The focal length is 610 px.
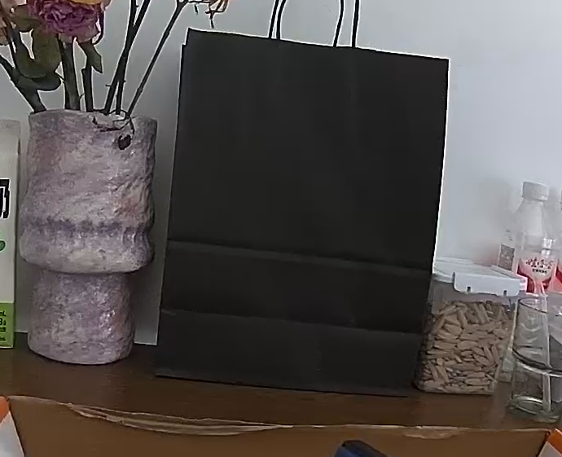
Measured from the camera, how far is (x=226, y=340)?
56.2cm

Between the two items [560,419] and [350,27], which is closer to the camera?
[560,419]

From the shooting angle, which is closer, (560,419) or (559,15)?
(560,419)

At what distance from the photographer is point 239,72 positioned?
55.7cm

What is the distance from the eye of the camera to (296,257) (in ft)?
1.857

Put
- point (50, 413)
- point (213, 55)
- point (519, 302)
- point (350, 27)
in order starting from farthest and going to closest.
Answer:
1. point (350, 27)
2. point (519, 302)
3. point (213, 55)
4. point (50, 413)

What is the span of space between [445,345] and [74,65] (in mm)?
444

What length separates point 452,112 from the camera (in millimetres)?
683

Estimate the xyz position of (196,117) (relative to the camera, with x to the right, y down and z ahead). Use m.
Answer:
(-0.075, -0.102, 0.551)

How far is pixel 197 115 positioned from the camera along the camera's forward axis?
551 millimetres

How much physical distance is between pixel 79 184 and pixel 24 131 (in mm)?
120

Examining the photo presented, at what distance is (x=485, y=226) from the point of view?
700 mm

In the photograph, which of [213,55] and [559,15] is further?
[559,15]

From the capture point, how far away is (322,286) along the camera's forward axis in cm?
56.9

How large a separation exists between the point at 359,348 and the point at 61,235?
0.985 ft

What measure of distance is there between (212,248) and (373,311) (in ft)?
0.539

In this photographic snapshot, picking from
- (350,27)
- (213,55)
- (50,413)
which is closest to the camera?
(50,413)

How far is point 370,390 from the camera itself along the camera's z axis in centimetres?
58.1

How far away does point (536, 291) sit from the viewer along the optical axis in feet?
2.095

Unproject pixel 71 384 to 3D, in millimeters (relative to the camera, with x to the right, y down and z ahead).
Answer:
(-184, 139, 505)

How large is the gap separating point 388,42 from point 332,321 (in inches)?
12.65

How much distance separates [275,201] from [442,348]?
0.224 m

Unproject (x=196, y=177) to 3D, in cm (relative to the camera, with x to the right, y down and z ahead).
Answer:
(-7.6, -4.7, 55.3)
